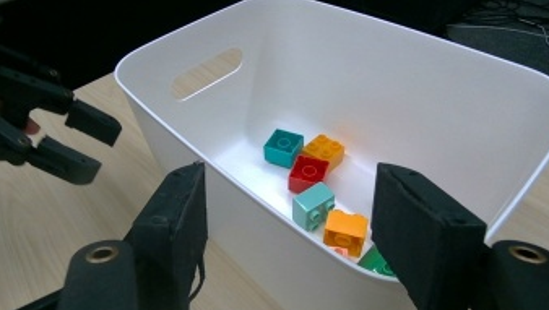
- viewer distance to the bin wall at <405, 77>: 28.4cm
- the spot at pixel <236, 198> camera range: 18.3cm
- the spot at pixel <332, 197> z distance from camera: 29.8cm
